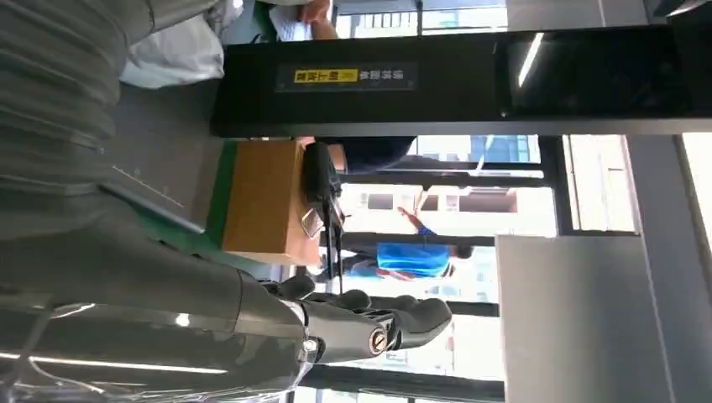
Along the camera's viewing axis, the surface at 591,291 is 243.4 centimeters out.
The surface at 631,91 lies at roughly 43.6 centimeters from the camera.
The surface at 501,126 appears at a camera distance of 46.0 centimeters.
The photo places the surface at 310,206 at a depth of 68.3 centimeters.
